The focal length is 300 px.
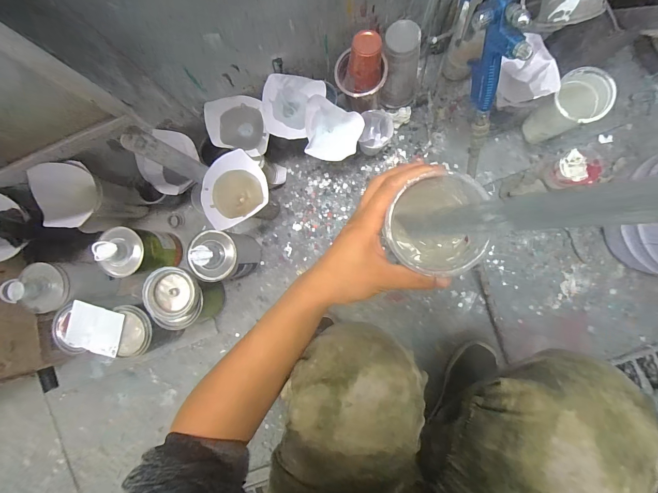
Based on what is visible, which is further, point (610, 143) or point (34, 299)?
point (610, 143)

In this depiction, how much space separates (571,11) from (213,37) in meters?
0.54

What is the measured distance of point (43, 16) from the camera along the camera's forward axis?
1.053ft

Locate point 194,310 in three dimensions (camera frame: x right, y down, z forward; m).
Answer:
(-0.259, 0.124, 0.574)

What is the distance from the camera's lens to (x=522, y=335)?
25.46 inches

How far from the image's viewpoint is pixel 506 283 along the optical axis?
0.66 meters

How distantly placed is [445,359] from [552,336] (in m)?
0.23

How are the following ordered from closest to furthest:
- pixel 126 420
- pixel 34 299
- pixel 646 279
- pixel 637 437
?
1. pixel 637 437
2. pixel 34 299
3. pixel 646 279
4. pixel 126 420

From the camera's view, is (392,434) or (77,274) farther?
(77,274)

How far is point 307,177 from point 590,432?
0.62 meters

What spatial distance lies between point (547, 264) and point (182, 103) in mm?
796

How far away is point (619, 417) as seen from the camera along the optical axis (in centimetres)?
25.9

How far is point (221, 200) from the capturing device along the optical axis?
21.68 inches

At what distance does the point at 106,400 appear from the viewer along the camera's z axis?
706 mm

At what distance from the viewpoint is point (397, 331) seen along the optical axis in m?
0.67

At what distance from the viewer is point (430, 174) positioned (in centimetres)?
26.1

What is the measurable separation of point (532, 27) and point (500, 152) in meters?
0.22

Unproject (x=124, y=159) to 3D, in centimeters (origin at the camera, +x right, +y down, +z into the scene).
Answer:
(-42.1, -17.8, 61.5)

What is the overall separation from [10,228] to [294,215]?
1.870ft

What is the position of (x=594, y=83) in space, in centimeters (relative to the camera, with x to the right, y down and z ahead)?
(45.5, -28.0, 51.2)

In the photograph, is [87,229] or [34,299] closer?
[34,299]

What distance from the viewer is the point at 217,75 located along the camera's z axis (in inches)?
19.88

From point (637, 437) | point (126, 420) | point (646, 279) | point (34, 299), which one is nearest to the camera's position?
point (637, 437)
